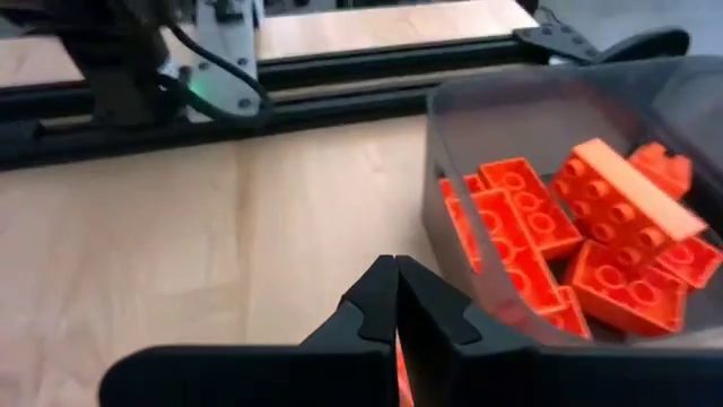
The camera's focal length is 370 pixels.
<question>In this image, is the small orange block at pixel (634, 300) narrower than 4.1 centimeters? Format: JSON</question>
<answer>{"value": true}</answer>
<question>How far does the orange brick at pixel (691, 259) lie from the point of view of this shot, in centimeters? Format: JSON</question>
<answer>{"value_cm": 18.4}</answer>
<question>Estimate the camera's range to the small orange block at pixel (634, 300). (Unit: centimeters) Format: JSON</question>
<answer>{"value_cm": 17.3}</answer>
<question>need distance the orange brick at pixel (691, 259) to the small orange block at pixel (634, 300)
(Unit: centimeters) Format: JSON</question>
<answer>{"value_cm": 4.3}</answer>
